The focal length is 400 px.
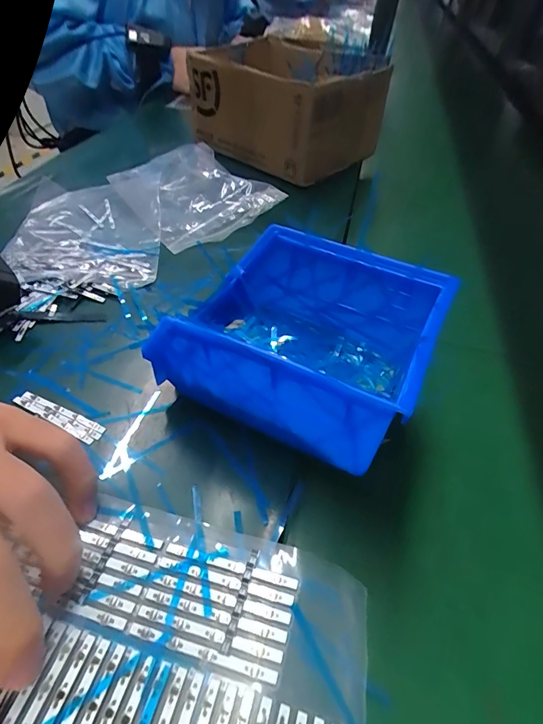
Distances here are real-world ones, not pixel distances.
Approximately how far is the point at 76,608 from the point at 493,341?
1.088 feet

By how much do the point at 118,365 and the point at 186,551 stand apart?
13.0 cm

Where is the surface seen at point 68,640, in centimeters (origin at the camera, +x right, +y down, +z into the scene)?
(-8.0, 10.9, 15.8)

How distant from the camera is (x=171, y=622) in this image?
0.162 m

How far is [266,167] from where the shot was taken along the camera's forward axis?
493 millimetres

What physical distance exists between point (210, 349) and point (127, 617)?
0.386 feet

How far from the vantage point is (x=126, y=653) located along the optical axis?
15.5 cm

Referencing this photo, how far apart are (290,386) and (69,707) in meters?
0.144

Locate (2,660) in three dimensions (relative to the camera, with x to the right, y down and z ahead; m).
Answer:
(-0.092, 0.102, 0.137)

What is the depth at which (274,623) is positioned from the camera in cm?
16.1

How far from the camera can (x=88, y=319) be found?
295mm

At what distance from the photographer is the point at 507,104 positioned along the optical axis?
37.76 inches

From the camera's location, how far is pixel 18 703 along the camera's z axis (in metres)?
0.144

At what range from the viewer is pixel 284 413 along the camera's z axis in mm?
205

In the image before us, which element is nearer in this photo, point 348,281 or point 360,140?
point 348,281

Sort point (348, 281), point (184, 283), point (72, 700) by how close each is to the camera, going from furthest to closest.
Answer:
point (184, 283), point (348, 281), point (72, 700)

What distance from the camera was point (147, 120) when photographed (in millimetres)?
736

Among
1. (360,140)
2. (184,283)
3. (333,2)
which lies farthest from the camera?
(333,2)

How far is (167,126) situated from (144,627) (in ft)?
2.584

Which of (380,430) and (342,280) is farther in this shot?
(342,280)

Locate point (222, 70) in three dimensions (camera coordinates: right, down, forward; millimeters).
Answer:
(-56, -331, 457)

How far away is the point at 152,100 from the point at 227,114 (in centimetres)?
33.0

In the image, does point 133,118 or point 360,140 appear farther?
point 133,118
